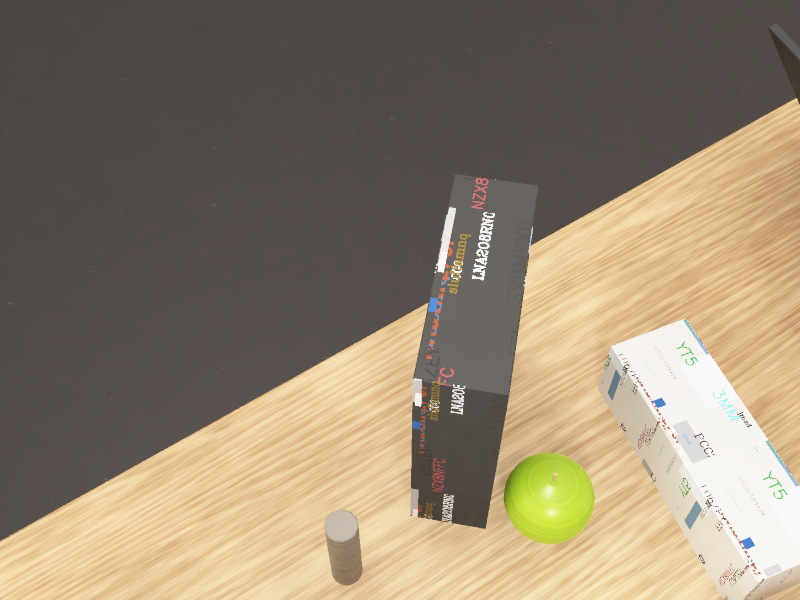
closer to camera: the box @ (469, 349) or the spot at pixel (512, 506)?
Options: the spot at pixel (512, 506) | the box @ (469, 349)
the box @ (469, 349)
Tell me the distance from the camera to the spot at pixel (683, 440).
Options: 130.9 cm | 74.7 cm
74.7 cm
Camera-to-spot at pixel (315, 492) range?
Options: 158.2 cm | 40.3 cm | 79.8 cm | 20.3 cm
79.8 cm
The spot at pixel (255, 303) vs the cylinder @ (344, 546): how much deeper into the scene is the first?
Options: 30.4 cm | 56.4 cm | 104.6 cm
104.6 cm
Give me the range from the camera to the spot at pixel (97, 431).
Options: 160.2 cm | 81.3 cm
160.2 cm
